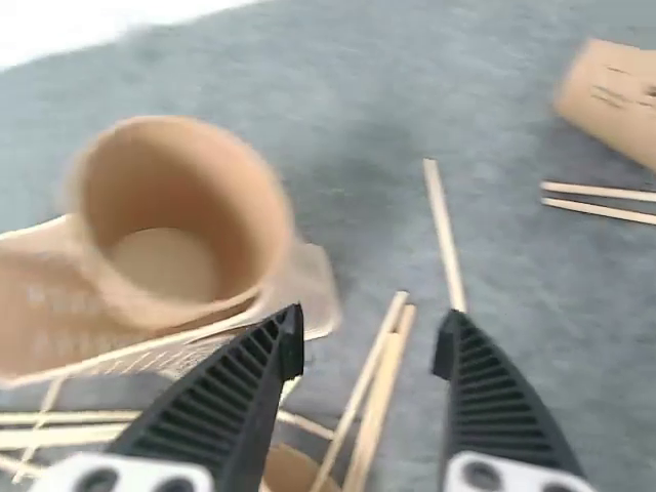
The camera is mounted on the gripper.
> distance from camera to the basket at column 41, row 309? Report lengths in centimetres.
25 cm.
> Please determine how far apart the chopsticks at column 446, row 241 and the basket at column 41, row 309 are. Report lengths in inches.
10 in.
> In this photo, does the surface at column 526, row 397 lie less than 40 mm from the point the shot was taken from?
Nope.
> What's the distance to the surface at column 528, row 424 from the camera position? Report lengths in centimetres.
9 cm.
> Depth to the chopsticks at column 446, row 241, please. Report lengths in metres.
0.34 m.
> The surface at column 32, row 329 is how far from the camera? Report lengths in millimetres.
244 mm.
